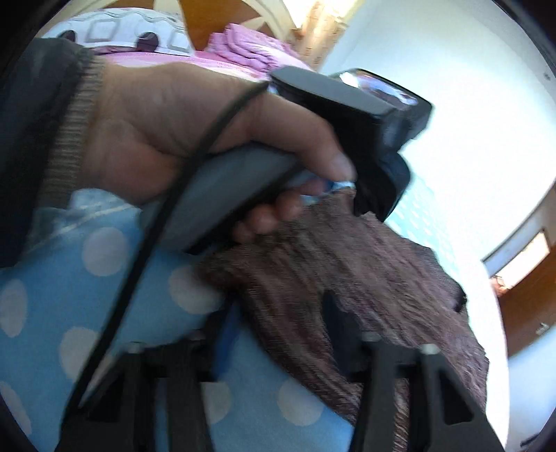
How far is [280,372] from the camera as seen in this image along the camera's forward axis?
0.096 meters

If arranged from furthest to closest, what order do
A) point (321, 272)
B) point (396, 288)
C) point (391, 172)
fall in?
point (396, 288) → point (321, 272) → point (391, 172)

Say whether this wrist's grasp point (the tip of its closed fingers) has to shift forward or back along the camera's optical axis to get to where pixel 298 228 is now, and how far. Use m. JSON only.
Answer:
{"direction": "forward", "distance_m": 0.033}

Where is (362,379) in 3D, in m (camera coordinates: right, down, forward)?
(0.029, 0.050, 0.061)

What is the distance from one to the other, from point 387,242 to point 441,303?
0.118m

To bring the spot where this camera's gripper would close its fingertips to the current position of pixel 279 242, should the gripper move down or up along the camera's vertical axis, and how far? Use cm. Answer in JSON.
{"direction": "up", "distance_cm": 3.5}

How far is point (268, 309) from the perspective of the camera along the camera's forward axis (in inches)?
4.34

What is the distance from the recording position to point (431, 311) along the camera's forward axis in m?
0.178

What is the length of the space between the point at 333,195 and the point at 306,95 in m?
0.145

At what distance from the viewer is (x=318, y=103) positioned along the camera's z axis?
0.277 ft

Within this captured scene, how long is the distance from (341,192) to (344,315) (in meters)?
0.174

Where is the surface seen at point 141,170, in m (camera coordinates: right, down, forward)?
(-0.058, -0.029, 0.072)

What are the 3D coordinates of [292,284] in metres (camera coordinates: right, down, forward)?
(0.007, 0.028, 0.128)

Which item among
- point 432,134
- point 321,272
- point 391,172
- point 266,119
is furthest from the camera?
point 432,134

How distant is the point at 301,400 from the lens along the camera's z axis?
8.9 cm

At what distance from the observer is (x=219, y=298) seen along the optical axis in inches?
4.14

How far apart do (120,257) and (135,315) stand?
33 millimetres

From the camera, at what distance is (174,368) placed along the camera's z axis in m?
0.054

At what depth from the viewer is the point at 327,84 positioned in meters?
0.083

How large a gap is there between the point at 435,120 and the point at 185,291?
2296 mm

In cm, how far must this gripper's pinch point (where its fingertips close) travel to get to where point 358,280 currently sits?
7.0

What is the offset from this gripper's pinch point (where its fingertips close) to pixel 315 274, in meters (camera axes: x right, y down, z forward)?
(0.023, -0.013, 0.014)

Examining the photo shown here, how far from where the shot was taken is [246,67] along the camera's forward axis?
0.636m

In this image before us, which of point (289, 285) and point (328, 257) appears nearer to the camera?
point (289, 285)

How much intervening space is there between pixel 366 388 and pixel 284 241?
0.352 ft

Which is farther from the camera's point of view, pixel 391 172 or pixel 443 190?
pixel 443 190

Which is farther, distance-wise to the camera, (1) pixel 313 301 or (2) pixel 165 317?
(1) pixel 313 301
